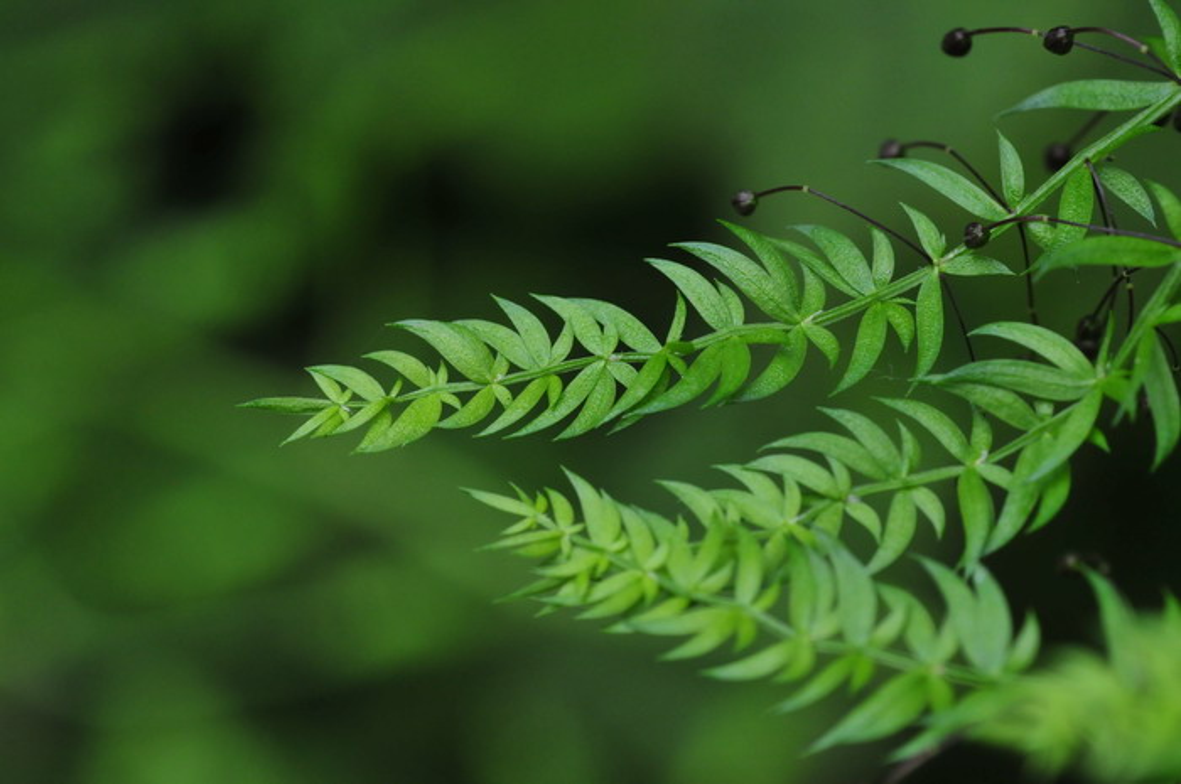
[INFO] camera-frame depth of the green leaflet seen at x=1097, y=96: 15cm
